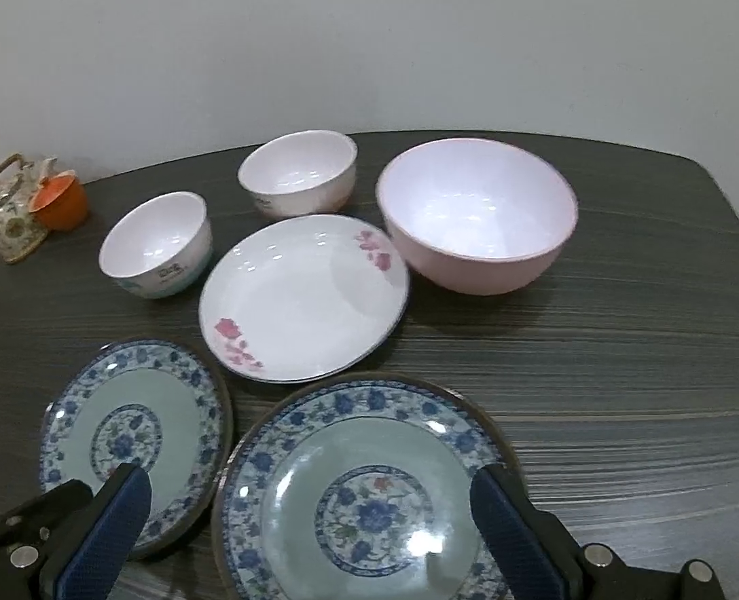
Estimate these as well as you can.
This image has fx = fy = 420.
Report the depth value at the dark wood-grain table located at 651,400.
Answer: 272 mm
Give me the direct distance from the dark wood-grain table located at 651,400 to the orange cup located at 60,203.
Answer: 725 mm
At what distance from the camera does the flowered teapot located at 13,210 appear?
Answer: 456 mm
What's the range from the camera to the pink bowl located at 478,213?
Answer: 377 mm
